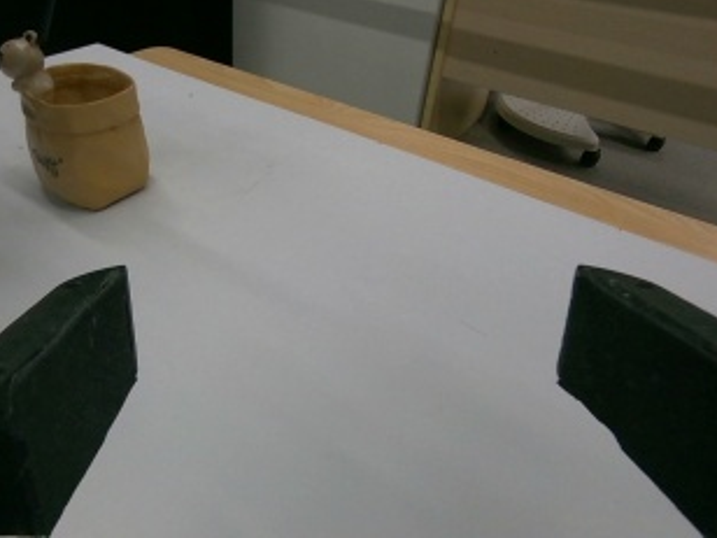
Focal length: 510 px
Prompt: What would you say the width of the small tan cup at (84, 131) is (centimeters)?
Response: 7.5cm.

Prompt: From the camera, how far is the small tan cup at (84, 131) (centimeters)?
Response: 31.4cm.

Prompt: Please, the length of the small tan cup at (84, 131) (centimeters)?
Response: 10.5cm.

